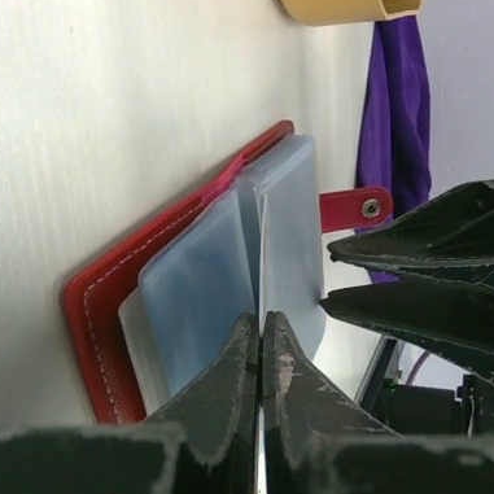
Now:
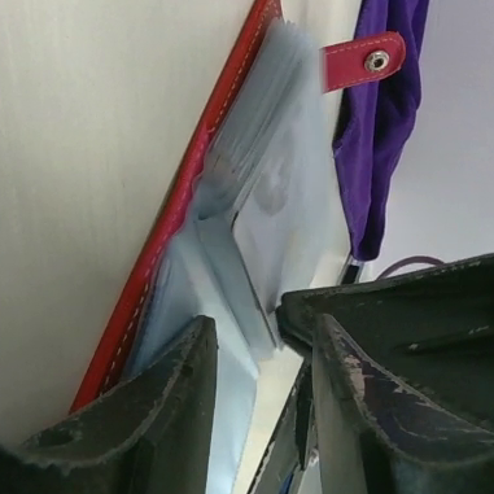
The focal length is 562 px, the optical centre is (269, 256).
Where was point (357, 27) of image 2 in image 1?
[362, 126]
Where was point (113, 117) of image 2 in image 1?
[176, 168]
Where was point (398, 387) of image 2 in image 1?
on the gripper
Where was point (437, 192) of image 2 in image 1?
hidden
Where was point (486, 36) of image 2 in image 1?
[491, 128]
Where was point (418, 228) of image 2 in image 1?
hidden
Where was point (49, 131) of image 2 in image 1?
[141, 171]
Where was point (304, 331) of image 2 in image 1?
moved
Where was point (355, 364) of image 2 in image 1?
on the gripper
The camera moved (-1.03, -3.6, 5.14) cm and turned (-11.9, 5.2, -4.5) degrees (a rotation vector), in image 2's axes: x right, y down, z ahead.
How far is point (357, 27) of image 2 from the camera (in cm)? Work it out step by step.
Match in image 1: (362, 126)
Lens distortion: small
With the camera's turn undone = (362, 126) rotated by (11.9, -5.2, 4.5) degrees = (330, 4)
Parallax in x = 330 - 357 = -27 px
Pixels from centre = 330 - 269 = 61 px
Depth = (focal length * move right - pixels from centre * move ahead) / parallax = (562 * (-1.03) - 61 * 5.14) / (-27) = (-578.86 - 313.54) / (-27) = -892.4 / (-27) = 33.1 cm
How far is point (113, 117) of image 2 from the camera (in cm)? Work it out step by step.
Match in image 1: (176, 168)
Lens distortion: small
With the camera's turn undone = (176, 168) rotated by (11.9, -5.2, 4.5) degrees = (128, 30)
Parallax in y = 30 - 117 = -87 px
Pixels from centre = 30 - 256 = -226 px
Depth = (focal length * move down - pixels from centre * move ahead) / parallax = (562 * (-3.6) - (-226) * 5.14) / (-87) = (-2023.2 - (-1161.64)) / (-87) = -861.56 / (-87) = 9.9 cm
